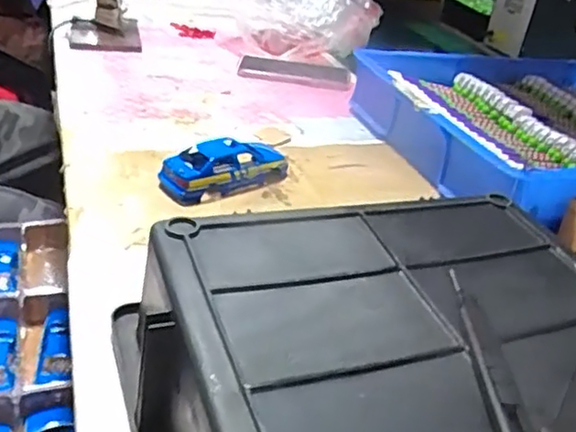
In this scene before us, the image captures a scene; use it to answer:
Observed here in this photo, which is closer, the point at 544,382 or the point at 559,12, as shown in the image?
the point at 544,382

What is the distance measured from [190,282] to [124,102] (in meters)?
0.50

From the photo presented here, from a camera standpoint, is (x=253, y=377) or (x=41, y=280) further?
(x=41, y=280)

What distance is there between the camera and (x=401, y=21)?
1407 millimetres

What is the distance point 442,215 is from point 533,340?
0.418 ft

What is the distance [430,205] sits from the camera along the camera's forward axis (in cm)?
44.4

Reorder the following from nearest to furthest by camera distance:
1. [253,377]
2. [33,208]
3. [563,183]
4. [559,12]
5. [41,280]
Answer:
[253,377]
[563,183]
[41,280]
[33,208]
[559,12]

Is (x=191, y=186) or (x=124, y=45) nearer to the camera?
(x=191, y=186)

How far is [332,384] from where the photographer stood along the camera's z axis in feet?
0.95

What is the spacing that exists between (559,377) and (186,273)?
204mm

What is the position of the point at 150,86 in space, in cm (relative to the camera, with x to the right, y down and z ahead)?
(-18.2, -17.4, 83.4)

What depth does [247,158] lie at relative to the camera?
634 millimetres

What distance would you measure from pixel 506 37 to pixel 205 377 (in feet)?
4.11

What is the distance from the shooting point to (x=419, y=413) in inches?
11.18

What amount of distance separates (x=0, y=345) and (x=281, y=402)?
515 mm

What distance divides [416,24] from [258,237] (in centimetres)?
116.8

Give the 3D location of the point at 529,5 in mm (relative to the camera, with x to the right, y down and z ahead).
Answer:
(497, -432, 1213)

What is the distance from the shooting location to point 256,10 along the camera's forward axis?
976mm

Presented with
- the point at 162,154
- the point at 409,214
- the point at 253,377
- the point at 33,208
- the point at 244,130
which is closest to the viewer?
the point at 253,377

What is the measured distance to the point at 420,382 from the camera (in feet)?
0.98

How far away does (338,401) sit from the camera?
0.925ft

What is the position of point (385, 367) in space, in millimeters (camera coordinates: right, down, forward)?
(48, 74, 302)

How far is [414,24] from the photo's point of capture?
4.612ft
